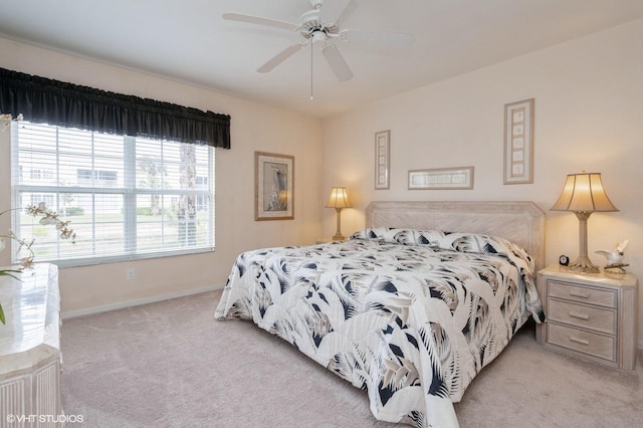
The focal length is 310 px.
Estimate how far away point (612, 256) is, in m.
2.41
